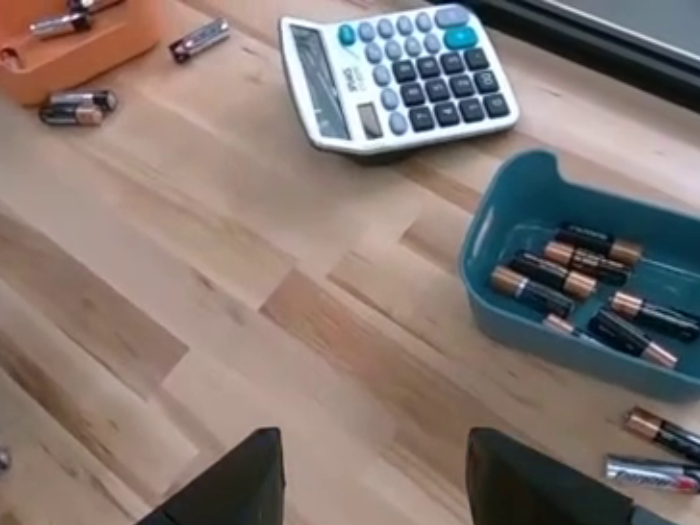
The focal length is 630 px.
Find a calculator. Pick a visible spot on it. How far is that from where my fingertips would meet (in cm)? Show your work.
Where the fingertips would meet: pixel (385, 455), depth ≈ 10.9 cm
Calculator: pixel (397, 75), depth ≈ 42.3 cm
Ahead = object depth - fingertip depth = 42.3 - 10.9 = 31.4 cm
Right of the fingertips ≈ 3.8 cm
Down from the fingertips ≈ -20.4 cm
Distance = √(ahead² + right² + down²) = √(31.4² + 3.8² + (-20.4)²) = 37.6 cm
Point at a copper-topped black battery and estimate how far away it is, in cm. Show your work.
Location: (541, 270)
Edges: (515, 258), (593, 291)
Span in the image = √((593 - 515)² + (291 - 258)²) = 85 px
True span ≈ 4.8 cm
Distance = focal length · true span / span in the image = 630 · 4.8 / 85 = 35.6 cm
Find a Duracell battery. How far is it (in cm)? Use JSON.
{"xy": [649, 425], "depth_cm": 32.9}
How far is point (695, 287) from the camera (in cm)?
35.6
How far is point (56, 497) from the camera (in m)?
0.378
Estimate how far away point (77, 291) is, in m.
0.432
